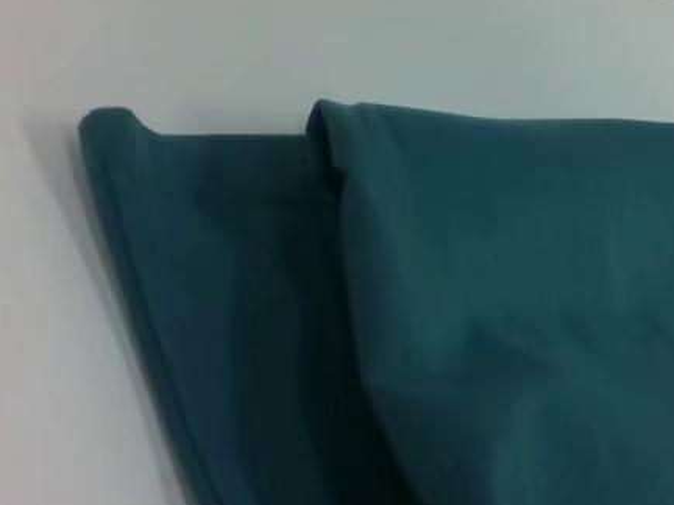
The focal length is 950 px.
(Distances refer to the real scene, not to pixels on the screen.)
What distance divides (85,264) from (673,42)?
0.36m

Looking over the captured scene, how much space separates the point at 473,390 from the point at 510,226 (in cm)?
8.3

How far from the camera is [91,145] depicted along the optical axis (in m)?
0.27

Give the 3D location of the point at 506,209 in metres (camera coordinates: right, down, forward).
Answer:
(0.059, -0.015, 0.330)

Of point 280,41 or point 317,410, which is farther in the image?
point 280,41

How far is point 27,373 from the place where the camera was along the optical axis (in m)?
0.23

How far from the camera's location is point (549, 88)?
1.355 feet

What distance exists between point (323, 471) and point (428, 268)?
7.7 cm

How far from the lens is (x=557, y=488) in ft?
0.84

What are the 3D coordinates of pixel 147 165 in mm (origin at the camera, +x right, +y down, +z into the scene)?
(-54, -25, 276)

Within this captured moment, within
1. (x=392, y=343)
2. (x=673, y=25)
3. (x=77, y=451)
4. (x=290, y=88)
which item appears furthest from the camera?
(x=673, y=25)

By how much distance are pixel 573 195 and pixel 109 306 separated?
0.18 meters

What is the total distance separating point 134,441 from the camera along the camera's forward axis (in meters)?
0.23

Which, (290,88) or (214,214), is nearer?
(214,214)

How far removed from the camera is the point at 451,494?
0.24 m

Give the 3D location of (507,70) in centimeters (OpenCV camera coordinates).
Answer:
(7.2, -7.7, 40.6)

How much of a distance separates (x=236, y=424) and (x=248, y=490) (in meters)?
0.02

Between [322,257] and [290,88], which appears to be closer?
[322,257]

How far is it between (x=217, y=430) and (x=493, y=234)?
0.421 ft

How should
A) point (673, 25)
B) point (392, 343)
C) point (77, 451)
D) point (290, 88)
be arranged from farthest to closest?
point (673, 25), point (290, 88), point (392, 343), point (77, 451)

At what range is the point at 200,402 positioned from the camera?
9.34 inches

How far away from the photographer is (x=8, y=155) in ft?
0.86

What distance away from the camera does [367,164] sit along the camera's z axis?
283 millimetres
